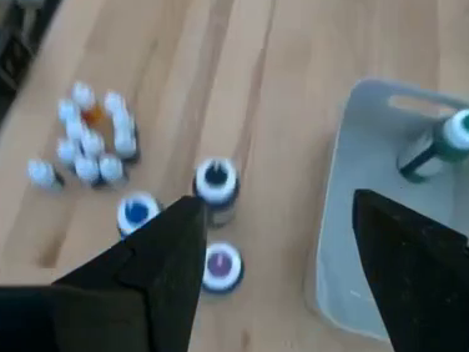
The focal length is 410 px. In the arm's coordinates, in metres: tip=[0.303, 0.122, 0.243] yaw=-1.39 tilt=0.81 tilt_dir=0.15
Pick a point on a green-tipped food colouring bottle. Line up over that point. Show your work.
Green-tipped food colouring bottle: pixel (444, 146)
Where the gripper would land: (245, 290)
Error right in the image ≈ 0.151 m
Error up in the image ≈ 0.099 m
Image right, in the arm's axes = (cos(yaw), sin(yaw)) = (cos(-1.39), sin(-1.39)) = (0.180, -0.984)
Image up, in the arm's axes = (-sin(yaw), cos(yaw)) = (0.984, 0.180)
Move = error right * image right + error up * image up = 0.151 * (0.180, -0.984) + 0.099 * (0.984, 0.180) = (0.125, -0.131) m
Target = tip + move = (0.303, 0.122) + (0.125, -0.131) = (0.428, -0.009) m
Length of the move = sqrt(0.125^2 + (-0.131)^2) = 0.181 m
Already lined up (within 0.02 m)? 0.181 >= 0.02, so no
